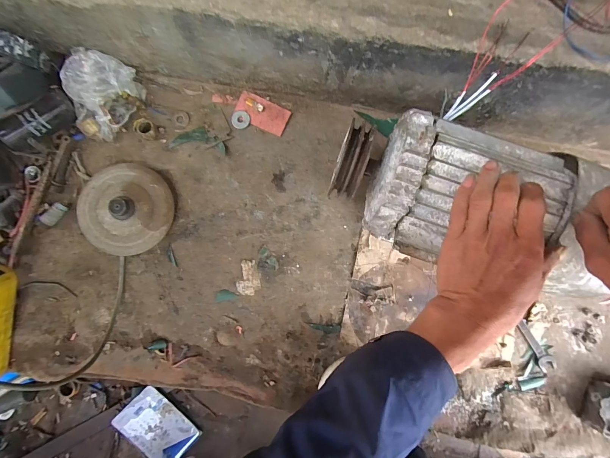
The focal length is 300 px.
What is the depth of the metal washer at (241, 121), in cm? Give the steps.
Edge pixels: (230, 120), (250, 120)
Actual span ≈ 3.3 cm
Span in the image = 250 - 230 = 20 px
Depth = focal length * actual span / span in the image = 300 * 3.3 / 20 = 49.5 cm
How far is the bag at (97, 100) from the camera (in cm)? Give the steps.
Edge pixels: (62, 65), (129, 118)
Actual span ≈ 13.0 cm
Span in the image = sqrt((129 - 62)^2 + (118 - 65)^2) = 85 px
Depth = focal length * actual span / span in the image = 300 * 13.0 / 85 = 45.9 cm
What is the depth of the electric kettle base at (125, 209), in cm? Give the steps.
Edge pixels: (76, 209), (175, 209)
Actual span ≈ 15.3 cm
Span in the image = 175 - 76 = 99 px
Depth = focal length * actual span / span in the image = 300 * 15.3 / 99 = 46.4 cm
